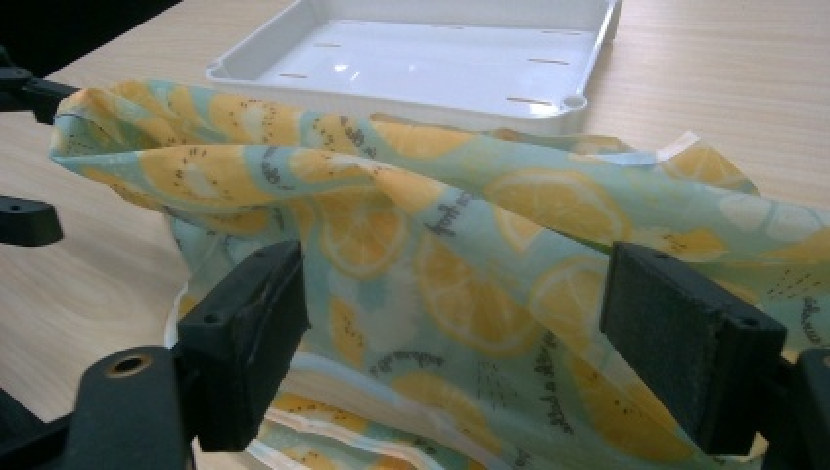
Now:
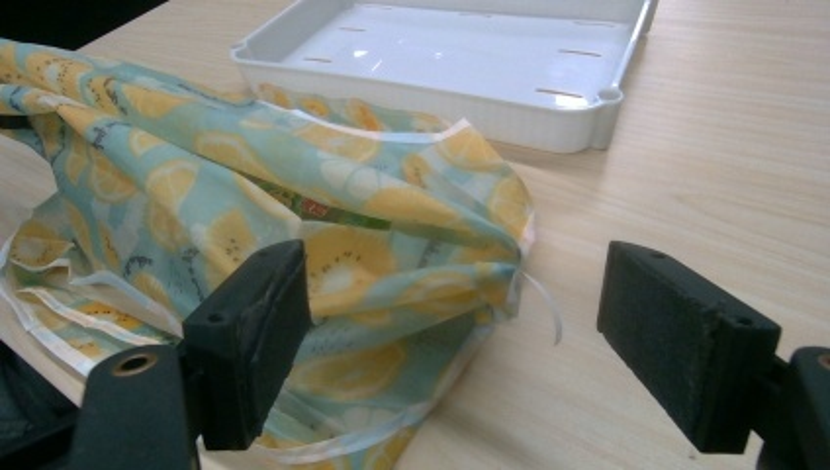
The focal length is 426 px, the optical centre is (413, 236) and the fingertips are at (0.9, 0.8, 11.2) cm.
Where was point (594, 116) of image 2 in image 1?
[561, 122]
